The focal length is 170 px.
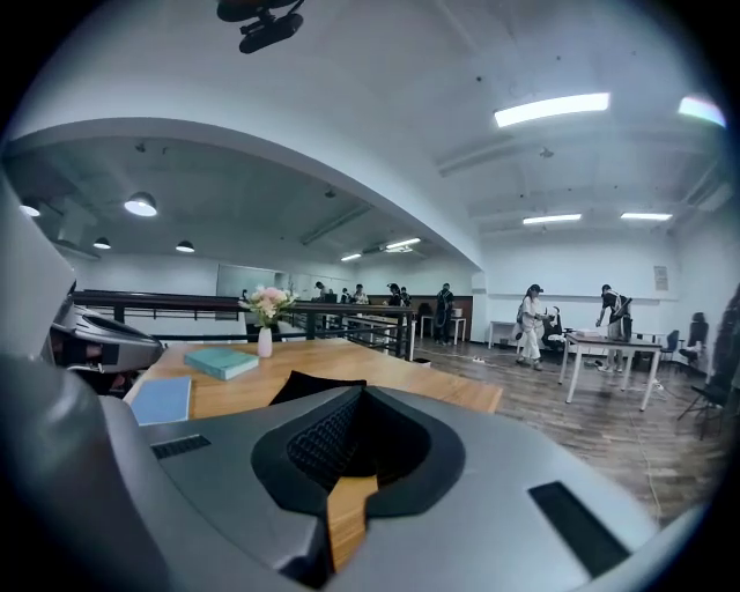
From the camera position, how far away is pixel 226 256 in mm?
4251

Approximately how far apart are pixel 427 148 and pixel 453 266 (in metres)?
3.502

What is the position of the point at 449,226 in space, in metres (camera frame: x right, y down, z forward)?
(1.481, -1.320, 2.760)

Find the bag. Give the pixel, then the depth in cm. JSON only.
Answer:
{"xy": [309, 385], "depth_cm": 45.9}

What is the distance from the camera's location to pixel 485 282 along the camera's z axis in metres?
4.172

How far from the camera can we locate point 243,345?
76.3cm

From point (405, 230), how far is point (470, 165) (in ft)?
8.831

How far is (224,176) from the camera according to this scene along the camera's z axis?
2.373 m

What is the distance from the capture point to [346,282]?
5682 millimetres

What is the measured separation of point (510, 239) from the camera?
3741mm

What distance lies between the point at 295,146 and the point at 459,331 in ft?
17.373

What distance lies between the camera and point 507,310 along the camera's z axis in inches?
149.64

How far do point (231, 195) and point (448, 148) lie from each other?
14.466ft

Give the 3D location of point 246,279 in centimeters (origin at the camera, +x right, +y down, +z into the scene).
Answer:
(-373.1, -68.8, 488.9)

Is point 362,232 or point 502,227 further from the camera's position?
point 362,232

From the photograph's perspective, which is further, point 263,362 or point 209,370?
point 263,362

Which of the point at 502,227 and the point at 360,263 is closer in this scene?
the point at 502,227

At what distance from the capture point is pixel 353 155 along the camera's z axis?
1.392 meters
